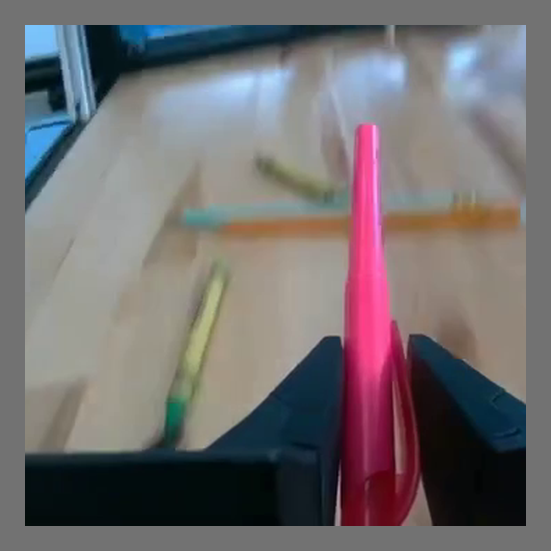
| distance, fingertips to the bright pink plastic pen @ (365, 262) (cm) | 2.9 |
